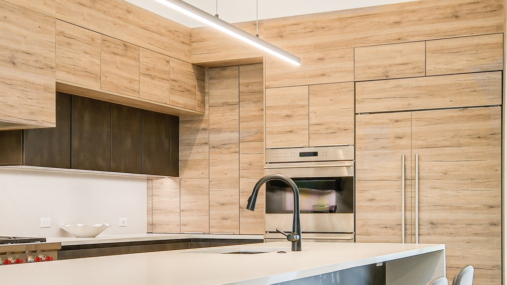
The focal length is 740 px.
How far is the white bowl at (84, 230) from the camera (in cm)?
549.2
